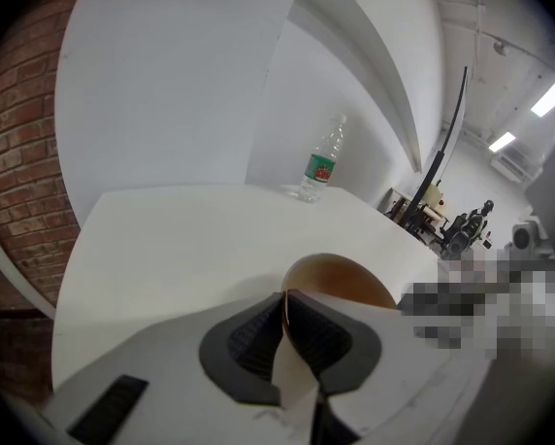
Operator: Estimate the distance that separates the spot at x=313, y=321 and the spot at x=264, y=176. Measure in cm.
Robot: Approx. 37.2 cm.
Operator: Would you say the spot at x=218, y=117 is behind the spot at x=368, y=230, depth-wise, from the camera's view?
Robot: No.
Operator: what is distance of the spot at x=274, y=97 to the camera
Measure in cm.
Robot: Approx. 29.3 cm.
